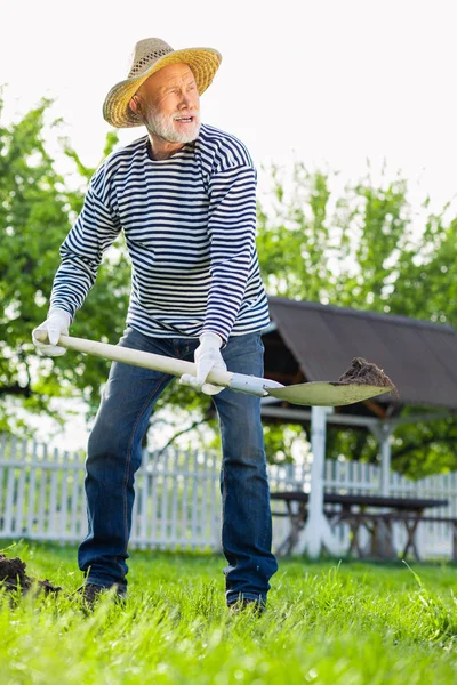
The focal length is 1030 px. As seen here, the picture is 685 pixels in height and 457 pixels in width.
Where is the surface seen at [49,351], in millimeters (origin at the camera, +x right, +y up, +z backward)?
(-669, -32, -3838)

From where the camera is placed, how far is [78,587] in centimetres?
400

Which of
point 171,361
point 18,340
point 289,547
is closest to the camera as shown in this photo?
point 171,361

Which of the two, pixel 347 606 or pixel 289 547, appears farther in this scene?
pixel 289 547

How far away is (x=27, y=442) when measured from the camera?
1311 centimetres

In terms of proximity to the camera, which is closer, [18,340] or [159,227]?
[159,227]

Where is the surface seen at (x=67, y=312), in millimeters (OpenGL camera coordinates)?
(-625, 118, -3992)

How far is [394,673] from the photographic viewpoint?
2.20 metres

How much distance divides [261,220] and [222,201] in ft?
63.2

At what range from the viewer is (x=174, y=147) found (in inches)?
157

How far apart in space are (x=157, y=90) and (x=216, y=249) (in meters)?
0.67

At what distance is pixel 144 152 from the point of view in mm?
4082

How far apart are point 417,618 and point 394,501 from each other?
8.24 meters

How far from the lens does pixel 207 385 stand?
3.51 m

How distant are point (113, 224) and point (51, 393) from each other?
15.4 m

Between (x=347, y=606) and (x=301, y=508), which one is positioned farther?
(x=301, y=508)

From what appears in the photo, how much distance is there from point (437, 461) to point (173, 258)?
19317 mm

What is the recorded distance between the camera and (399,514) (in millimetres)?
12320

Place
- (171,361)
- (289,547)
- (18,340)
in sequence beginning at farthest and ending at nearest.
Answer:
1. (18,340)
2. (289,547)
3. (171,361)

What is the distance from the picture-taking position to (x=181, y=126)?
3.86m

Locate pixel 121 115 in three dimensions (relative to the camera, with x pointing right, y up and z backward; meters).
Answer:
(-0.43, 0.90, -4.09)

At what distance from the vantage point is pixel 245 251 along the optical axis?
3.83 m

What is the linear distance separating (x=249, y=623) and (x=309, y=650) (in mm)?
738
